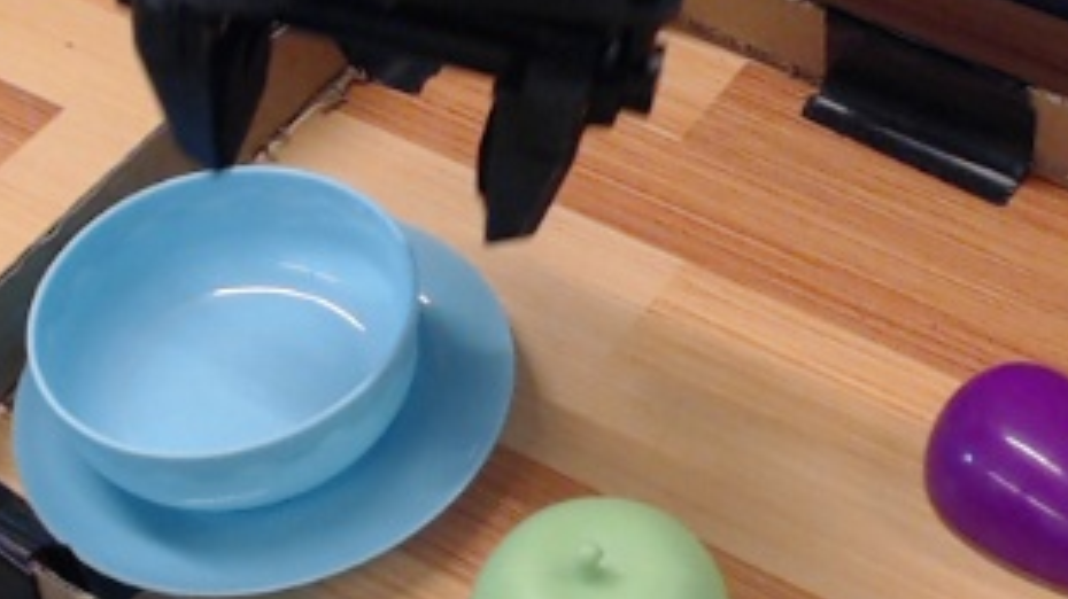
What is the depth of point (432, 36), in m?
0.357
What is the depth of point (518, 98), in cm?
35.0
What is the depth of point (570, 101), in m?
0.349
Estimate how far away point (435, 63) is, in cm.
36.2
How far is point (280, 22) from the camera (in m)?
0.361
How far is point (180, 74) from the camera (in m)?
0.362
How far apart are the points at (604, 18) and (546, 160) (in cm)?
3.3
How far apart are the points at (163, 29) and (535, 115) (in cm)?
6.4
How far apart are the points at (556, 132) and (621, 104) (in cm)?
1.3
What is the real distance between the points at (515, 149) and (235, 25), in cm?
5.8
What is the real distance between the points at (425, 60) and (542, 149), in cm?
2.6
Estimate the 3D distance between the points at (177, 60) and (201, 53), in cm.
0.6
